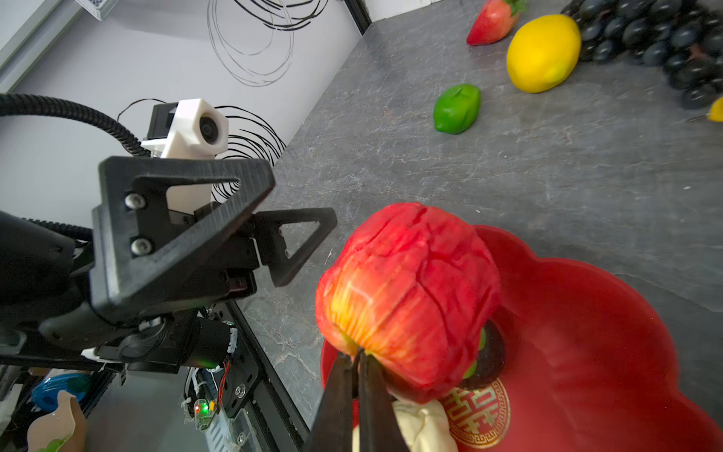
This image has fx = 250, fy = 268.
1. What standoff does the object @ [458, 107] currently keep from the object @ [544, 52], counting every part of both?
0.03 m
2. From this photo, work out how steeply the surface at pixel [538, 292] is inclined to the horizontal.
52 degrees
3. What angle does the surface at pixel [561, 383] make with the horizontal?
26 degrees
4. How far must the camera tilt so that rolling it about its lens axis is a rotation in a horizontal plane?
44 degrees
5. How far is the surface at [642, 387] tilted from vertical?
36 degrees
